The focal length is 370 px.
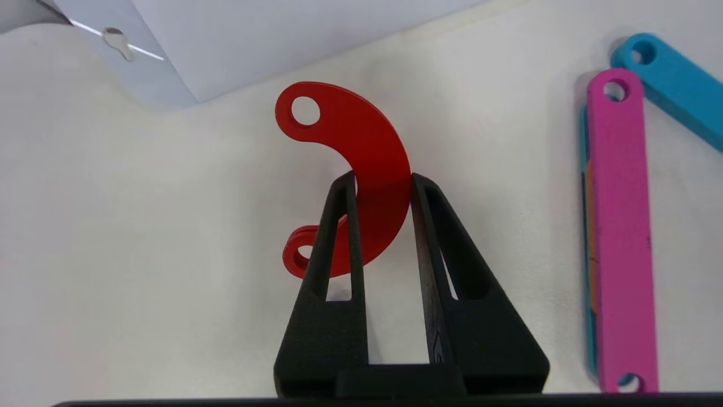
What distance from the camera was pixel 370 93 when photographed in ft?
0.538

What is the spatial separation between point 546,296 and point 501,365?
9.9cm

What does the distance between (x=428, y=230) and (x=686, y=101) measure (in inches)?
5.17

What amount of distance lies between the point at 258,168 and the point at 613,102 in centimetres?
15.1

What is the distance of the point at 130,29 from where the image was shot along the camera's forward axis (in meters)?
0.156

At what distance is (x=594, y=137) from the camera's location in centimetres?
14.4

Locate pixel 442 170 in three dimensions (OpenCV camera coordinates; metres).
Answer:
(0.037, -0.013, 0.158)

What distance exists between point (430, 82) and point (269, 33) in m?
0.073

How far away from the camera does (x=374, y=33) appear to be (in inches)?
6.40

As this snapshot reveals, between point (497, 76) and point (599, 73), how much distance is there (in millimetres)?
39

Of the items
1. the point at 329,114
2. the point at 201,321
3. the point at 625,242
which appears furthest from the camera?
the point at 201,321

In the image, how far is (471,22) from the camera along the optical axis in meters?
0.162

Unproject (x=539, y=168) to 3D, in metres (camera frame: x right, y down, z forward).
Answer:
(0.077, -0.014, 0.154)

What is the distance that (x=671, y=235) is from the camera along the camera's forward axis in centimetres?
14.7

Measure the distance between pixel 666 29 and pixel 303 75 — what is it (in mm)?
159

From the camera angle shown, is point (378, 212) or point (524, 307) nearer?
point (378, 212)

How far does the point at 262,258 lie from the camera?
0.160 meters

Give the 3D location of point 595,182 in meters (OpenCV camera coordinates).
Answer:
(0.093, -0.007, 0.142)

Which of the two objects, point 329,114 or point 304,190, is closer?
point 329,114

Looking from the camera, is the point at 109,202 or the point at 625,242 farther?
the point at 109,202

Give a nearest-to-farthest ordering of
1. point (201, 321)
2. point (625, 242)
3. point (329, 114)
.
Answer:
1. point (329, 114)
2. point (625, 242)
3. point (201, 321)

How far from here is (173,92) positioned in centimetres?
16.9

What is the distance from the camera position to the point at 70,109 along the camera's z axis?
0.575 feet
